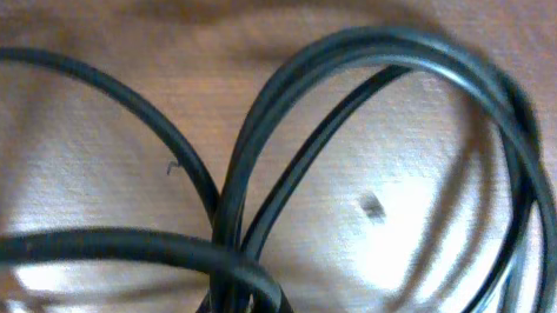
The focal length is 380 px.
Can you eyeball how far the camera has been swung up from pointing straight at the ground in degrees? 24°
